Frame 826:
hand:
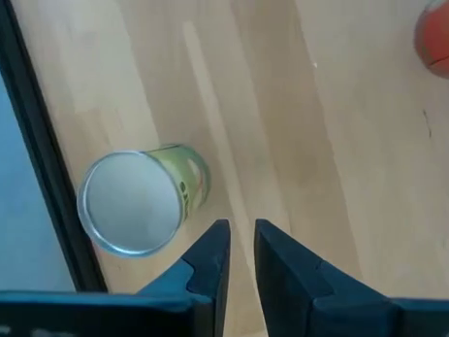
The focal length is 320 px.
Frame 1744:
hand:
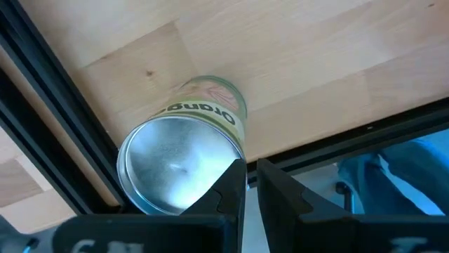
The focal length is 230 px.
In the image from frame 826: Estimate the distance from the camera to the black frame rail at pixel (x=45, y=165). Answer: 11.6 inches.
